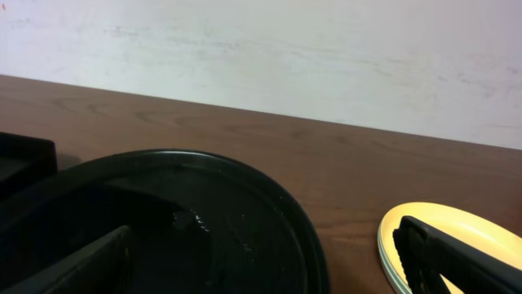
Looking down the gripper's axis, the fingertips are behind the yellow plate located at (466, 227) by 7 inches.
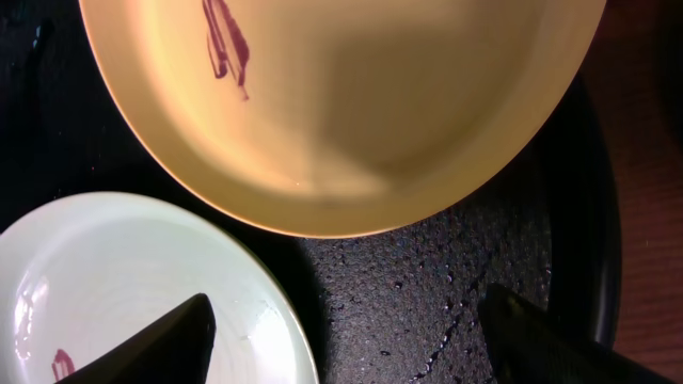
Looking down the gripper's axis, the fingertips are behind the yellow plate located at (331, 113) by 3 inches.
